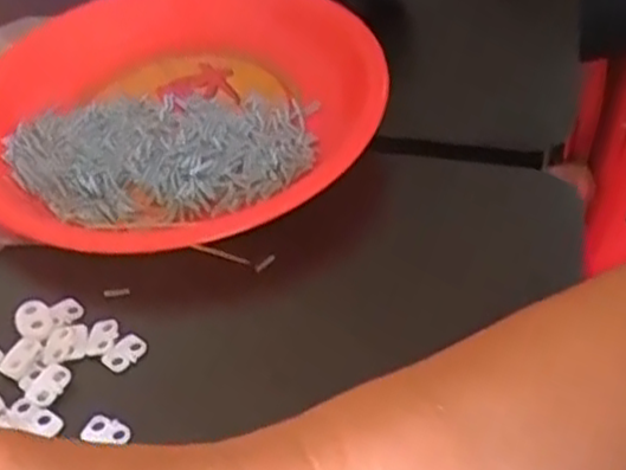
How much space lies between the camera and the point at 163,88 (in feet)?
1.625

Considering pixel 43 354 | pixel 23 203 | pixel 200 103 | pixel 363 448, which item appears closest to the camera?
pixel 363 448

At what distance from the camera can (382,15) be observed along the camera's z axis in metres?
0.605

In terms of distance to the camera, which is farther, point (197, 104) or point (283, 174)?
point (197, 104)

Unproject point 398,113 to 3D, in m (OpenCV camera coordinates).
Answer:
(0.068, -0.097, 0.666)

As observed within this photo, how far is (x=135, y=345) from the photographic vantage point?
37.7cm

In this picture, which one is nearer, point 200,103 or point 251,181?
point 251,181

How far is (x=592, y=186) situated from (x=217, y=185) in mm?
991

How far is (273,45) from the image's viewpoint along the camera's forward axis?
508 millimetres

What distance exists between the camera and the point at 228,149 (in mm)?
451

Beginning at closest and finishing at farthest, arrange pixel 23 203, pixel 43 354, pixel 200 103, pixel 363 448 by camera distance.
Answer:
pixel 363 448 < pixel 43 354 < pixel 23 203 < pixel 200 103

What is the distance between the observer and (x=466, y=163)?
46.0 cm

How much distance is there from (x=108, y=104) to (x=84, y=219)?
9.1 centimetres

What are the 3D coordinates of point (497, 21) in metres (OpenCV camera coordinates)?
(0.148, -0.171, 0.667)

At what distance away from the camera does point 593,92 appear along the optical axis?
1142mm

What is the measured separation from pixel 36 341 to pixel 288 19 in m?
0.240

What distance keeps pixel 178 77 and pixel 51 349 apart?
8.08 inches

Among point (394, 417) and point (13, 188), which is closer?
point (394, 417)

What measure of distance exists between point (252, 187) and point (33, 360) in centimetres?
13.3

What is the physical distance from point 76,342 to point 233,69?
20.1cm

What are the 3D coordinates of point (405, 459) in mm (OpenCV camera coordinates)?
(25, 62, 233)

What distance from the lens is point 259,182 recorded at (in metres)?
0.434

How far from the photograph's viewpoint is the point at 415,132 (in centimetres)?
67.1
